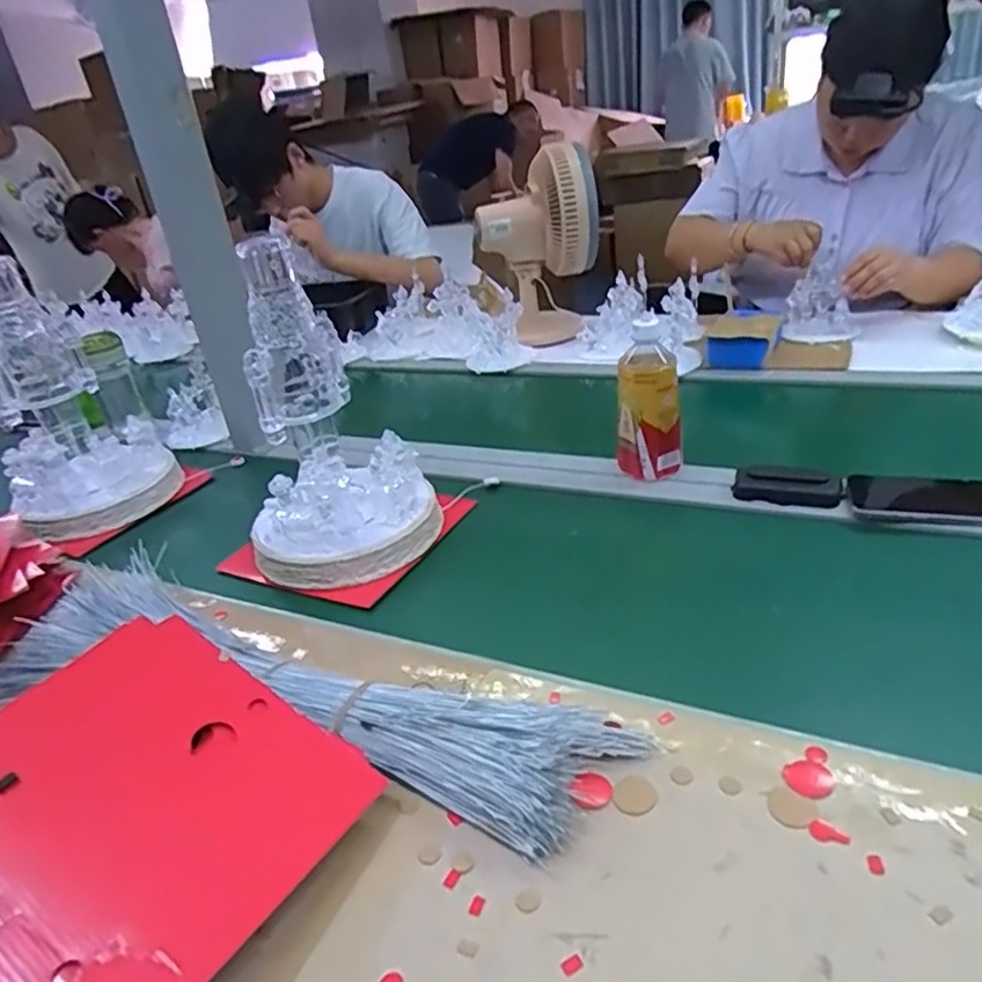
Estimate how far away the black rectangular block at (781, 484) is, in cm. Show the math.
Opposite edges: (731, 485), (845, 496)
True span ~ 12.1 cm
Span in the image = sqrt((845 - 731)**2 + (496 - 485)**2) = 115 px
Focal length ~ 700 px
Depth = focal length * true span / span in the image = 700 * 12.1 / 115 = 73.7 cm
